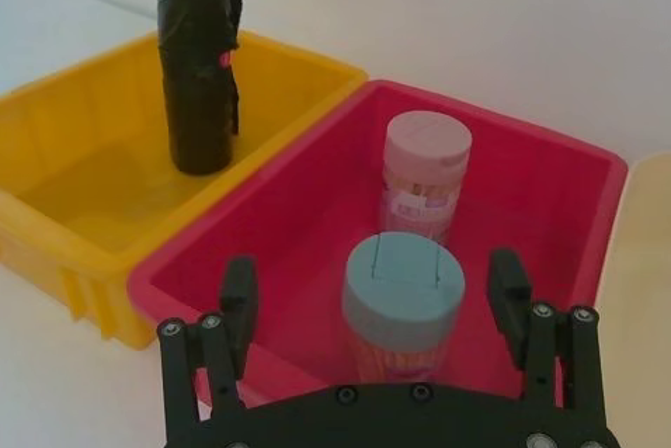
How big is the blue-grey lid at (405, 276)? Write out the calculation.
Real span ≈ 5.1 cm
Edge pixels: (391, 350), (414, 234)
Apparent span = √((414 - 391)² + (350 - 234)²) = 118 px
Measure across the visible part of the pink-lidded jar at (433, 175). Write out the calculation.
Real span ≈ 4.6 cm
Edge pixels: (385, 165), (461, 182)
Apparent span = √((461 - 385)² + (182 - 165)²) = 78 px
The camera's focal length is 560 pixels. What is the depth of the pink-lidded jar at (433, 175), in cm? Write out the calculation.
Depth = focal length · real span / apparent span = 560 · 4.6 / 78 = 33.0 cm
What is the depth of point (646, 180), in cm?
34.0
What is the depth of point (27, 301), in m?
0.307
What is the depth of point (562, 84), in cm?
42.6
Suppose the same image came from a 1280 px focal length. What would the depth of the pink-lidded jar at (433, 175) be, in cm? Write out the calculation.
Depth = focal length · real span / apparent span = 1280 · 4.6 / 78 = 75.5 cm
